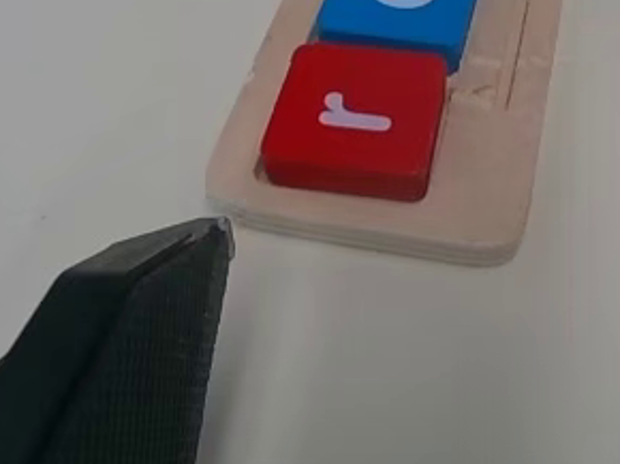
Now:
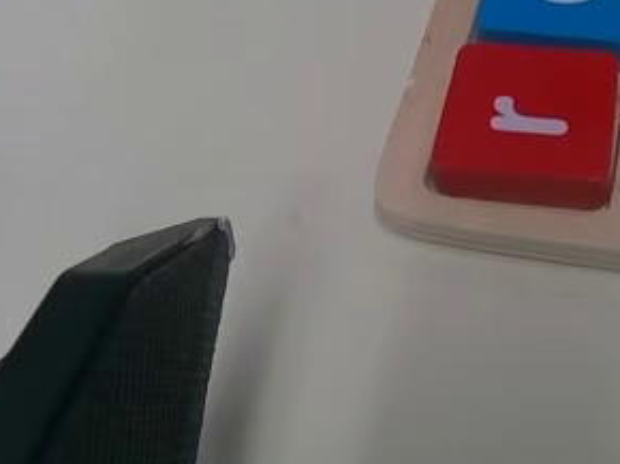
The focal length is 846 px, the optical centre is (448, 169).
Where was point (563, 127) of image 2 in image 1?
[387, 123]
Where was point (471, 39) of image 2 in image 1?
[310, 39]
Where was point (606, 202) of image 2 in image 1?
[422, 194]
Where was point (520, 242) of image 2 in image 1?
[341, 231]
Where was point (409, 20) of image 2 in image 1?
[256, 17]
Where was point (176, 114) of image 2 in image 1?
[16, 99]
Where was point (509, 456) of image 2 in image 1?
[319, 429]
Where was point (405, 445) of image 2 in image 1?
[220, 420]
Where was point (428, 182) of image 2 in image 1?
[257, 172]
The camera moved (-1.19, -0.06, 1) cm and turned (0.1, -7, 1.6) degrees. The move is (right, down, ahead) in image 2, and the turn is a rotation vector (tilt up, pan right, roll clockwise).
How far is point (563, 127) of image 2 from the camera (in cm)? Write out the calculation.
Match in image 1: (387, 123)
Lens distortion: small
With the camera's turn undone = (387, 123) rotated by (-0.1, 7, -1.6) degrees = (489, 125)
Disparity in x = 489 - 563 = -74 px
Pixels from centre = 489 - 448 = 41 px
Depth = (focal length * move right - pixels from centre * move ahead) / disparity = (846 * (-1.19) - 41 * 1) / (-74) = (-1006.74 - 41) / (-74) = -1047.74 / (-74) = 14.2 cm
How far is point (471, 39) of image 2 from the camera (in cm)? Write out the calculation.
Match in image 1: (310, 39)
Lens distortion: small
With the camera's turn undone = (310, 39) rotated by (-0.1, 7, -1.6) degrees = (411, 45)
Disparity in x = 411 - 471 = -60 px
Pixels from centre = 411 - 448 = -37 px
Depth = (focal length * move right - pixels from centre * move ahead) / disparity = (846 * (-1.19) - (-37) * 1) / (-60) = (-1006.74 - (-37)) / (-60) = -969.74 / (-60) = 16.2 cm
